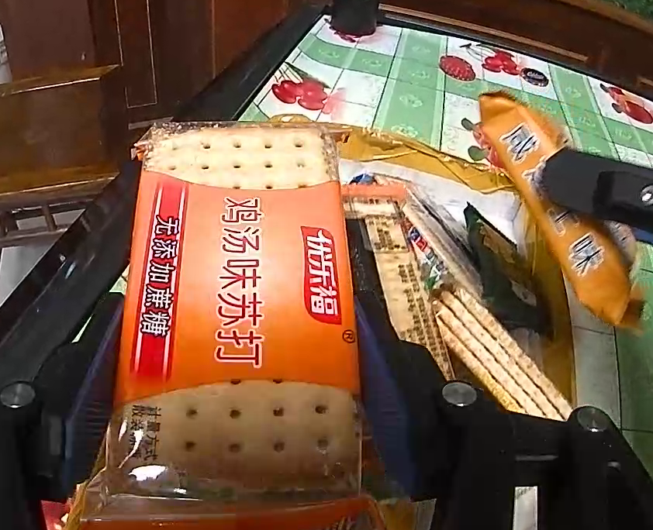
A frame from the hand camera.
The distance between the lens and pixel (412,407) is eight centimetres.
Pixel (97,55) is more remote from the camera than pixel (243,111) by eighty-three centimetres.
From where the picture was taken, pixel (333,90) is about forty-two centimetres away.
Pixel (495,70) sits fifty-one centimetres from the camera.
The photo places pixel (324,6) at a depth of fifty-six centimetres.
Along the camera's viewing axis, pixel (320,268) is twelve centimetres out.
